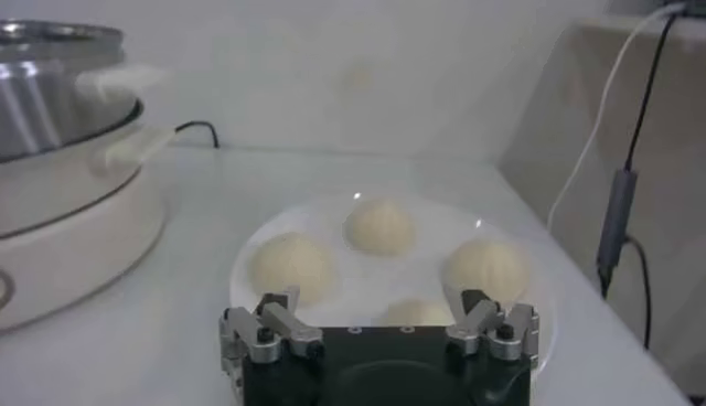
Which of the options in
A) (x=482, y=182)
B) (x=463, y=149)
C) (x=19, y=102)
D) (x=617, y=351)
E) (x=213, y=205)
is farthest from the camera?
(x=463, y=149)

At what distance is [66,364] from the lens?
0.289m

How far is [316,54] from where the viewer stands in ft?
1.977

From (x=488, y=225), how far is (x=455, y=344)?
306mm

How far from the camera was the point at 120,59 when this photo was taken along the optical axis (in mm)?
352

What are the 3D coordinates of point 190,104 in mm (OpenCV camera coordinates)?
(-295, -187, 643)

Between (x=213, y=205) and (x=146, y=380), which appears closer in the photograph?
(x=146, y=380)

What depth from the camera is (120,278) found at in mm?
375

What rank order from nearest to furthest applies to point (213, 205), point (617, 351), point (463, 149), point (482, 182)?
1. point (617, 351)
2. point (213, 205)
3. point (482, 182)
4. point (463, 149)

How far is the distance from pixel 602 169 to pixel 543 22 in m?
0.313

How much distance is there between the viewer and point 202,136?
0.672 m

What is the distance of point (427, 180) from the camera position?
0.600m

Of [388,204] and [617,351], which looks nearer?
[617,351]

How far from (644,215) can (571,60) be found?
0.995ft

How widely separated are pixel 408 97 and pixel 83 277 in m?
0.531

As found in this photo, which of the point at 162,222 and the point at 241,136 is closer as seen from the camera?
the point at 162,222

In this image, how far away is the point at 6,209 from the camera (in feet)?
0.872

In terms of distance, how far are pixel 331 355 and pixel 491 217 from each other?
0.414 meters

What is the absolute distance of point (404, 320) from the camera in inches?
12.82

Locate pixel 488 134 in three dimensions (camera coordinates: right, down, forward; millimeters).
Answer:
(247, -141, 677)

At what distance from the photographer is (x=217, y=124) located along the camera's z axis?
0.662m

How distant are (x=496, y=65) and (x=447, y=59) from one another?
0.087 meters

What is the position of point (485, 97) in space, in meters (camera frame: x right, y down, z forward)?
(0.231, -0.199, 0.643)
